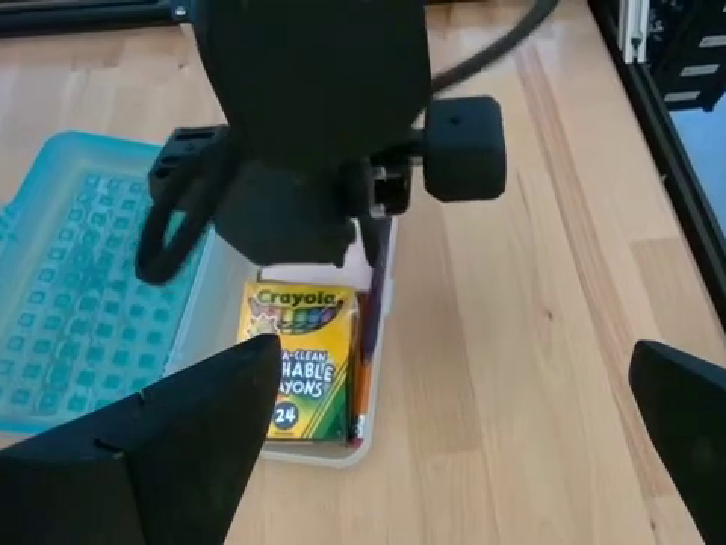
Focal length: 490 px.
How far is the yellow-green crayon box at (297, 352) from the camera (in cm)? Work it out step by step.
Real span ≈ 9.4 cm
Opposite edges: (292, 439), (301, 285)
Span in the image = √((301 − 292)² + (439 − 285)²) = 154 px
Depth = focal length × real span / span in the image = 490 × 9.4 / 154 = 29.9 cm
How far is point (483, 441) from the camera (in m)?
0.314
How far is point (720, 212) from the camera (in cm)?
133.1
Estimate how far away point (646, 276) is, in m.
0.367
